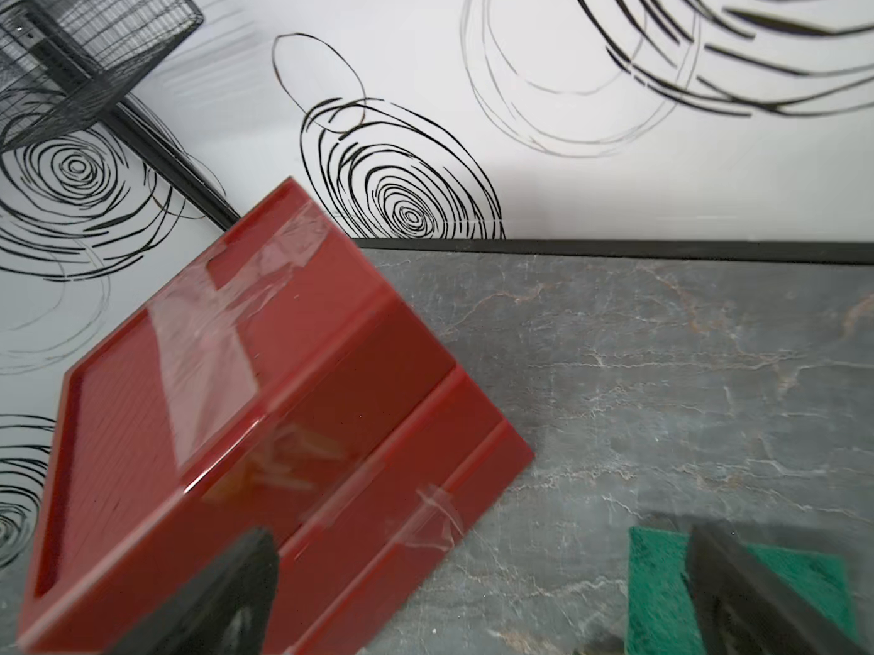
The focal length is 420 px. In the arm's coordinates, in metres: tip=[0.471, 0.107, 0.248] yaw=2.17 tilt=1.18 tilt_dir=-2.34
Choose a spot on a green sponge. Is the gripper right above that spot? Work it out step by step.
Green sponge: at (665, 645)
Spot straight below the gripper: (644, 622)
Error right in the picture ≈ 0.009 m
Error up in the picture ≈ -0.011 m
Picture right, in the arm's axes = (cos(yaw), sin(yaw)) = (cos(2.17), sin(2.17)) = (-0.564, 0.826)
Picture up, in the arm's axes = (-sin(yaw), cos(yaw)) = (-0.826, -0.564)
Move = error right · picture right + error up · picture up = 0.009 · (-0.564, 0.826) + (-0.011) · (-0.826, -0.564) = (0.004, 0.014) m
Goal = tip + move = (0.471, 0.107) + (0.004, 0.014) = (0.475, 0.121) m
Distance to move = √(0.004² + 0.014²) = 0.015 m
Lined up (within 0.02 m)? 0.015 < 0.02, so yes
